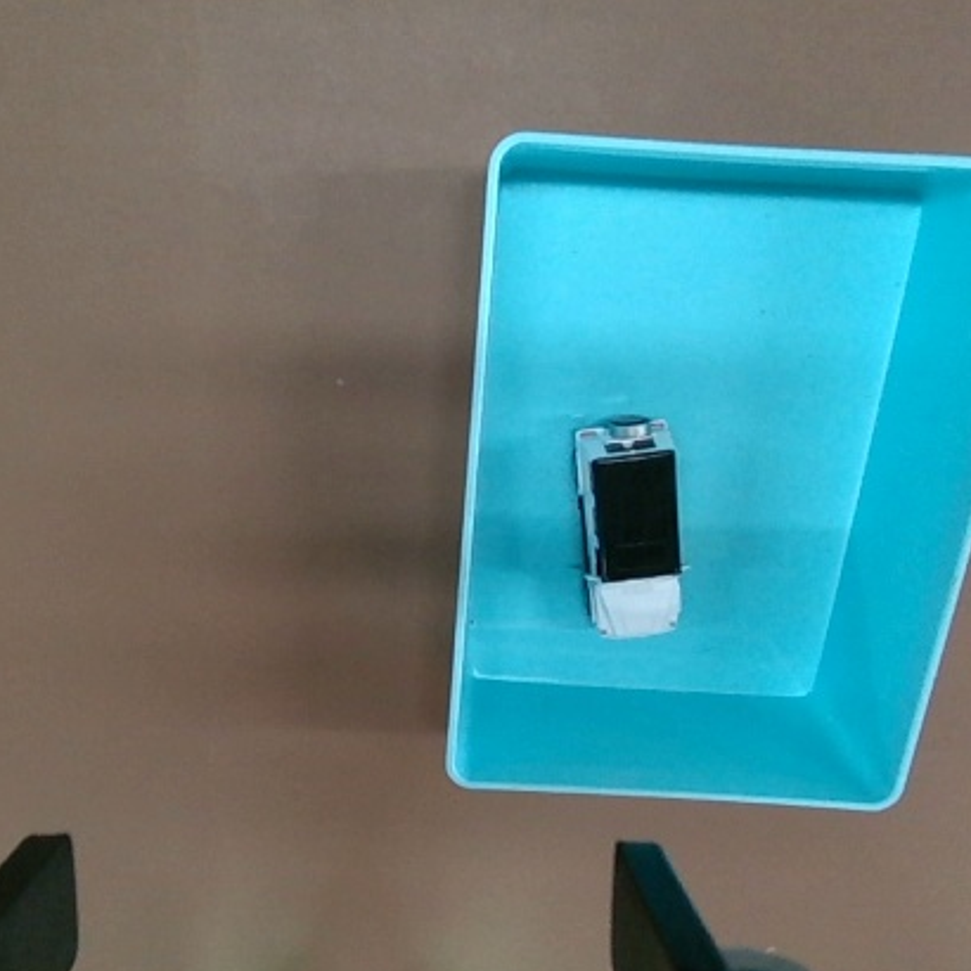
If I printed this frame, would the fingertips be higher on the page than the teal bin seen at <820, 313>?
No

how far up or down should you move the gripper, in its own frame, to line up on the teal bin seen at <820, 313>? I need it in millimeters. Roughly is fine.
Up 138 millimeters

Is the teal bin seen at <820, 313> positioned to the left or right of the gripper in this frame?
Right

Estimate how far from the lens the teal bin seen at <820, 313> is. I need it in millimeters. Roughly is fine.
493 millimeters

